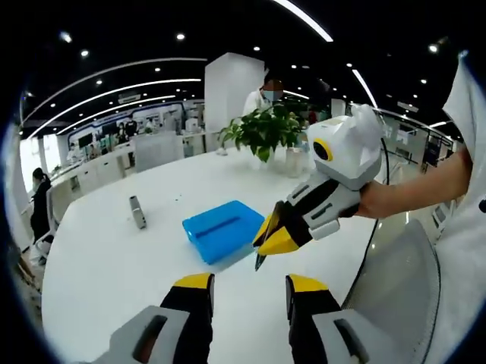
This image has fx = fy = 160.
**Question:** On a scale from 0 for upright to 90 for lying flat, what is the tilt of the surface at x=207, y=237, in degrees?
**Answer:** 87

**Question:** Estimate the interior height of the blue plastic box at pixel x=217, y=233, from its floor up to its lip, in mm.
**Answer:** 49

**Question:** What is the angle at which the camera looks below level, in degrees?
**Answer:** 24

